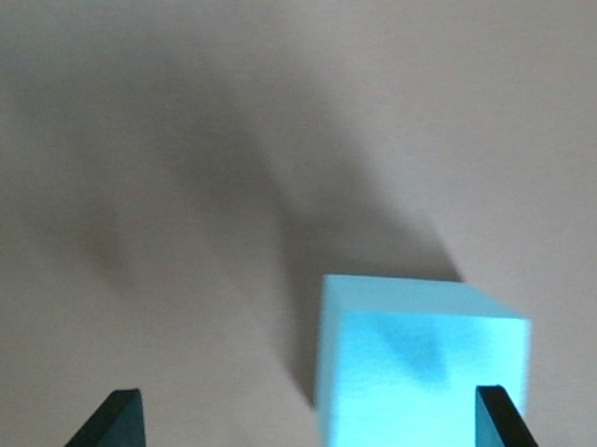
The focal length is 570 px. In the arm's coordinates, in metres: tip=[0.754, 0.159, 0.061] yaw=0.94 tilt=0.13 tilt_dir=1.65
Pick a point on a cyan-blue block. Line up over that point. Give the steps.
Cyan-blue block: pixel (408, 347)
Spot straight below the gripper: (304, 332)
Gap right in the picture: about 0.030 m
Gap up in the picture: about 0.012 m (as if seen from straight overhead; perspective puts the point's pixel below the landing spot)
Picture right, in the arm's axes = (cos(yaw), sin(yaw)) = (cos(0.94), sin(0.94)) = (0.590, 0.808)
Picture up, in the arm's axes = (-sin(yaw), cos(yaw)) = (-0.808, 0.590)
Move = gap right * picture right + gap up * picture up = 0.030 * (0.590, 0.808) + 0.012 * (-0.808, 0.590) = (0.008, 0.031) m
Target = tip + move = (0.754, 0.159) + (0.008, 0.031) = (0.762, 0.190) m
Length of the move = sqrt(0.008^2 + 0.031^2) = 0.032 m
Lined up before the move (within 0.02 m)? 0.032 >= 0.02, so no
